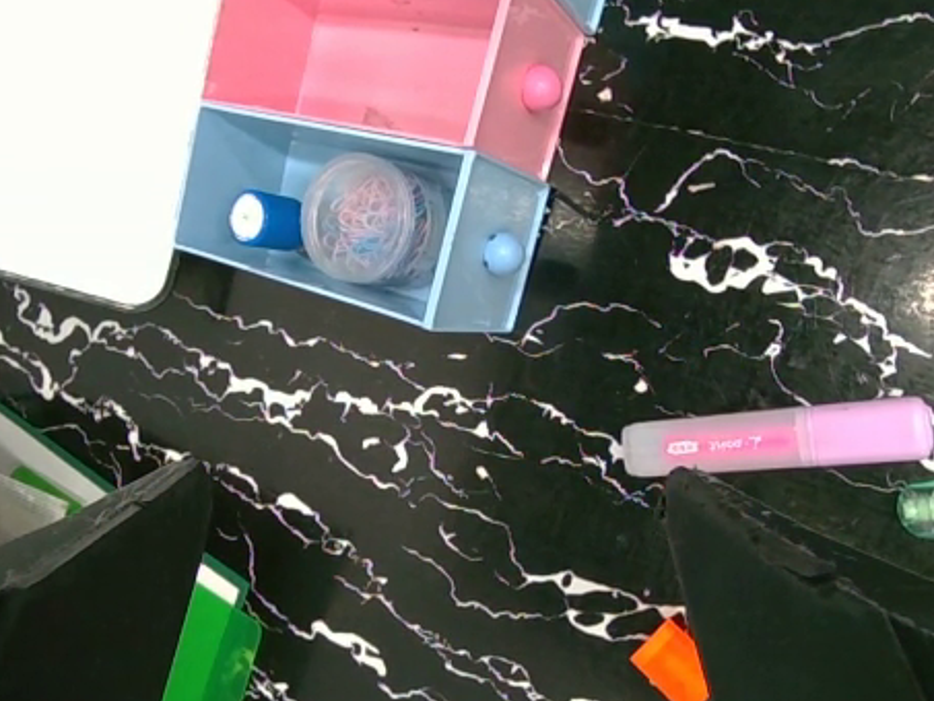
Operator: Can I get the width of the pink cap at pixel <871, 431>?
Robot: Somewhere near 2.3cm.
